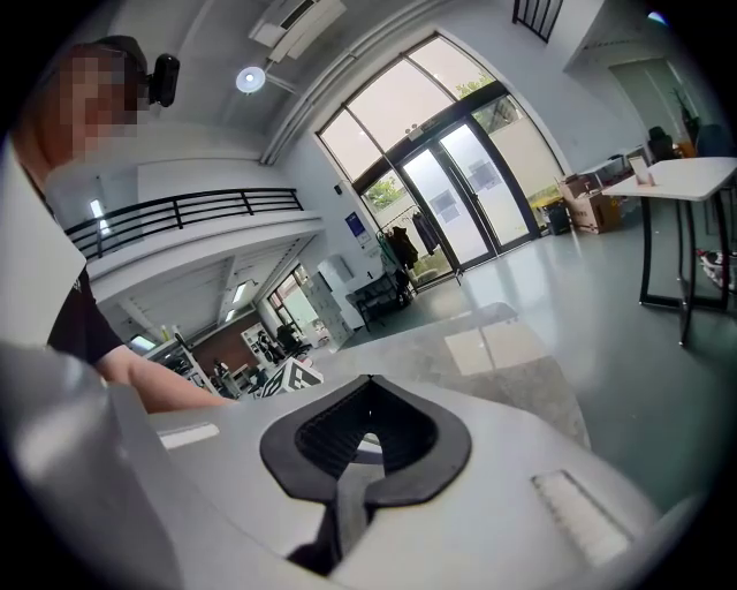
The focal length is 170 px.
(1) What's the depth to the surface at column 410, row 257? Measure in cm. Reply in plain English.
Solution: The distance from the camera to the surface at column 410, row 257 is 295 cm.
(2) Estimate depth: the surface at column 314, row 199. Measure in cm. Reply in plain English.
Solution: The image puts the surface at column 314, row 199 at a depth of 357 cm.
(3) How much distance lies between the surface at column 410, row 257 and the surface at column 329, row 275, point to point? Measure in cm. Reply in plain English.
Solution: A straight line from the surface at column 410, row 257 to the surface at column 329, row 275 would be 180 cm long.
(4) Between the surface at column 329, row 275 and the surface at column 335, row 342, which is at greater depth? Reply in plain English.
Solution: Out of the surface at column 329, row 275 and the surface at column 335, row 342, the one further from the camera is the surface at column 335, row 342.
